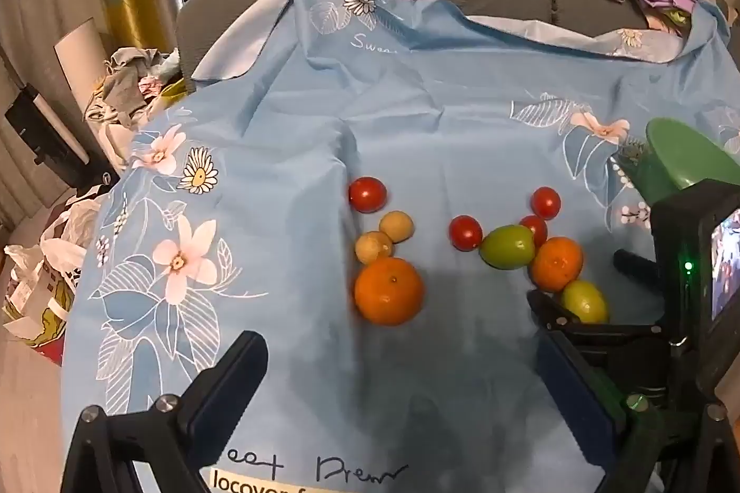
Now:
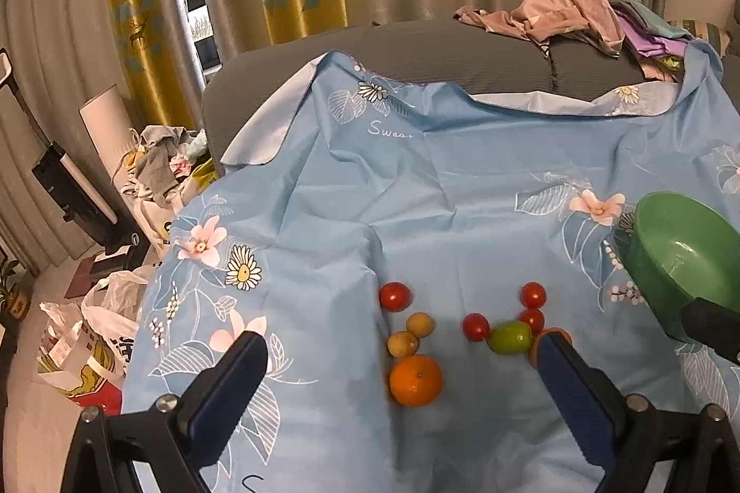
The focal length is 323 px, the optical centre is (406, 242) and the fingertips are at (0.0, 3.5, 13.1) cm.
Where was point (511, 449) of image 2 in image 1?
[514, 386]
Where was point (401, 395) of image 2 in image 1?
[369, 307]
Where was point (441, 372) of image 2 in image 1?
[421, 280]
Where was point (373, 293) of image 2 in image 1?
[342, 188]
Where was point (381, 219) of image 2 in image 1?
[358, 115]
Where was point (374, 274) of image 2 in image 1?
[344, 168]
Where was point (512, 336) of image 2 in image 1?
[510, 242]
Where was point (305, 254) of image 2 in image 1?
[267, 150]
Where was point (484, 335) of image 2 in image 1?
[475, 241]
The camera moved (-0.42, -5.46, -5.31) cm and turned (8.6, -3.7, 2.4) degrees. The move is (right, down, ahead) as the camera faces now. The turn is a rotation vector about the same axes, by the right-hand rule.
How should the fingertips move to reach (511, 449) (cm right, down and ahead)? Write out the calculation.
Same point in image 1: (514, 386)
Lens distortion: too large to triangulate
Depth ≈ 20.6 cm
Right of the camera ≈ 8.3 cm
Down from the camera ≈ 16.3 cm
From the fingertips = (right, down, depth) - fingertips = (8.3, 16.3, 20.6) - (0.0, 3.5, 13.1) = (8.3, 12.8, 7.5) cm
Would closing now pinch that exact spot? no
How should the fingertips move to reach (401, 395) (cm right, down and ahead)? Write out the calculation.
Same point in image 1: (369, 307)
Lens distortion: too large to triangulate
Depth ≈ 24.1 cm
Right of the camera ≈ -0.3 cm
Down from the camera ≈ 12.4 cm
From the fingertips = (right, down, depth) - fingertips = (-0.3, 12.4, 24.1) - (0.0, 3.5, 13.1) = (-0.3, 8.9, 11.0) cm
Would closing now pinch that exact spot? no
